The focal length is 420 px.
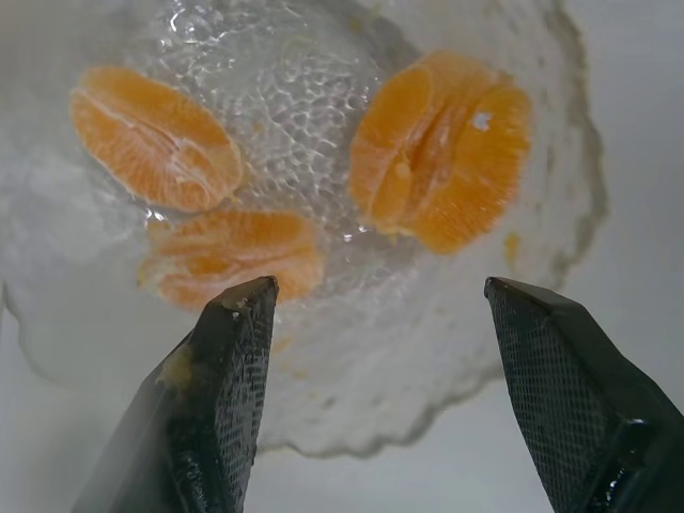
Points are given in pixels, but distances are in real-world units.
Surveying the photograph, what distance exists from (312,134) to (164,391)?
12.1cm

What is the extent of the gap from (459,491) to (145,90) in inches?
8.13

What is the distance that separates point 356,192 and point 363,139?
0.019 meters

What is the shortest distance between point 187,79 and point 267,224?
0.202 ft

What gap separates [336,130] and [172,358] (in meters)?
0.116

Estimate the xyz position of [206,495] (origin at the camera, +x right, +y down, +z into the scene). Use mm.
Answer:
(-19, 34, 61)

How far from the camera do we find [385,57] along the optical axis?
0.151 meters

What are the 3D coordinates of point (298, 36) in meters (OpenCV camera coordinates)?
(-0.014, -0.081, 0.150)

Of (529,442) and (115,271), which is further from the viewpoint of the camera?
(115,271)

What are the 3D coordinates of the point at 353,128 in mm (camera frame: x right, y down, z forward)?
(6, -50, 159)

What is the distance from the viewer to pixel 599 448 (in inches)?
2.40

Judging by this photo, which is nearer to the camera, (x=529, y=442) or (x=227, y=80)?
(x=529, y=442)

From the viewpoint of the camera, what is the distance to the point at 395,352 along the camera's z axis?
182mm

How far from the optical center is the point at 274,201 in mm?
166

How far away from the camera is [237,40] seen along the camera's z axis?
151mm

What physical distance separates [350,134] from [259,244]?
5.4 centimetres

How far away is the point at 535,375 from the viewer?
80 millimetres

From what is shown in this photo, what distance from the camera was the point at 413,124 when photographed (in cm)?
13.7

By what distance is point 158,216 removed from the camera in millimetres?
180

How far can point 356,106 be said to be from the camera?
156 millimetres
